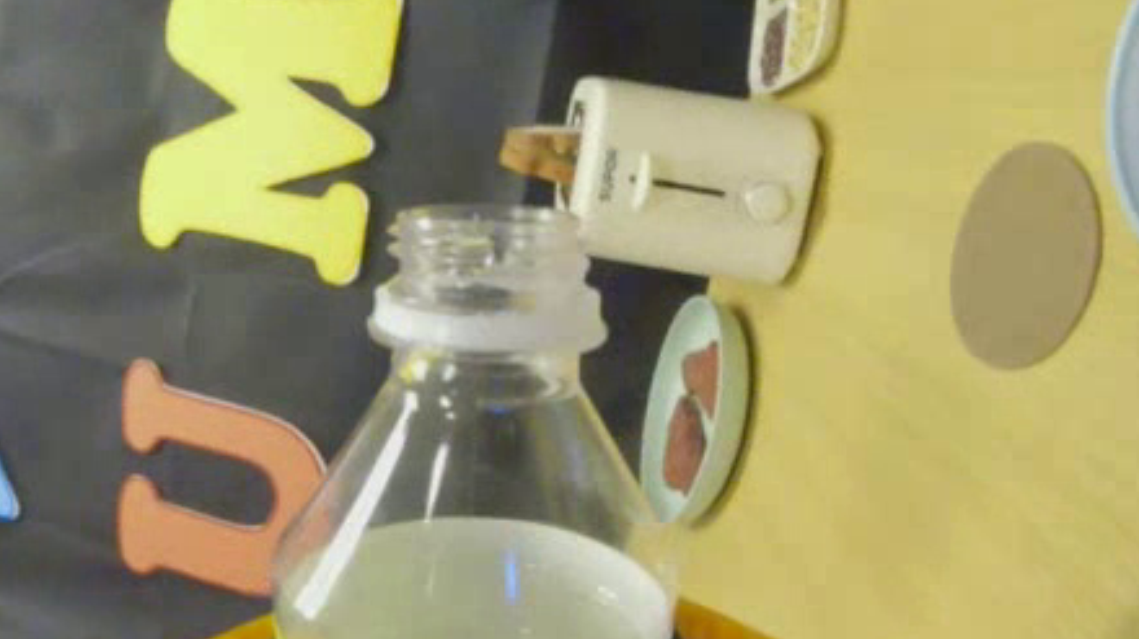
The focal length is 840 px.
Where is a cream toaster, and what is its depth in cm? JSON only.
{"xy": [695, 182], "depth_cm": 49.9}
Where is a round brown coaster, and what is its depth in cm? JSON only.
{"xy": [1028, 254], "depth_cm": 30.4}
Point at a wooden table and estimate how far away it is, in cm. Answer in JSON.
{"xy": [1127, 565], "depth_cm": 19.7}
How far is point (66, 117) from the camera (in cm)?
91.3
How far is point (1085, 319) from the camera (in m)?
0.261
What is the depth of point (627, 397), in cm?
83.9
